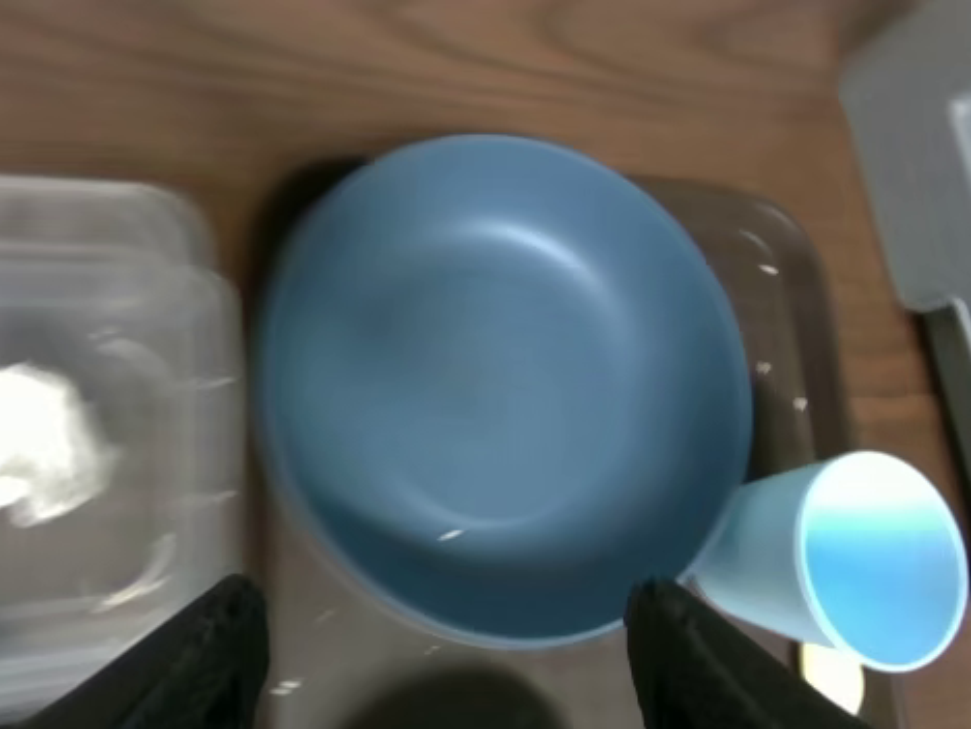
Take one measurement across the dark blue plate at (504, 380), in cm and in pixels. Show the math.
Real size ≈ 20.0 cm
Opposite edges: (320, 203), (686, 569)
Size in the image = √((686 − 320)² + (569 − 203)²) = 518 px
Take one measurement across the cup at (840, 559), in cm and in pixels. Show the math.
Real size ≈ 7.5 cm
Opposite edges: (811, 641), (879, 454)
Size in the image = √((879 − 811)² + (641 − 454)²) = 199 px
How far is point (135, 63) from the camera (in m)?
0.30
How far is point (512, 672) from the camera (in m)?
0.28
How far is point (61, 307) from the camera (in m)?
0.27
